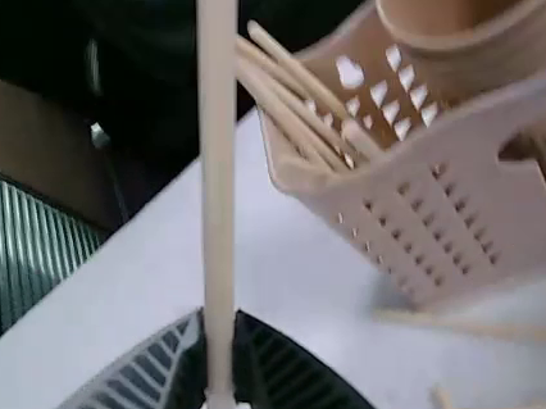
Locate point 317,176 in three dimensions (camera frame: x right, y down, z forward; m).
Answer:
(0.019, -0.012, 0.252)

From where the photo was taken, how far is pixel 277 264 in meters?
0.436

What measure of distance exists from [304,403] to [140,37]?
754mm

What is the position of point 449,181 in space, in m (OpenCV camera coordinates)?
(0.074, -0.010, 0.249)

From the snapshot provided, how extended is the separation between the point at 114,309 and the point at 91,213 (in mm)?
760

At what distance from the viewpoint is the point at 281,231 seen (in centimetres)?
44.8

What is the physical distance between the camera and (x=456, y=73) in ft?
0.696

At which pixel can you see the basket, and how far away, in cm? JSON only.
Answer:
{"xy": [504, 199], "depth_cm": 26.9}

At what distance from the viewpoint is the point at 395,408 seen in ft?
1.107

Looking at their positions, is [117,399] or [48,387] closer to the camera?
[117,399]

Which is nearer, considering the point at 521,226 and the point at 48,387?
the point at 521,226

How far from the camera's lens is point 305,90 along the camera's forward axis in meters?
0.282

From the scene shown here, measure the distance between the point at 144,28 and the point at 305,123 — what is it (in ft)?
1.853

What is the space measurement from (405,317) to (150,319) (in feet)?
0.748

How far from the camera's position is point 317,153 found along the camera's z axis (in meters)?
0.271

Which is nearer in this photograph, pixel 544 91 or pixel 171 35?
pixel 544 91

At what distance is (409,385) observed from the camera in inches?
13.33

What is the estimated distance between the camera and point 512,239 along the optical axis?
0.983 ft
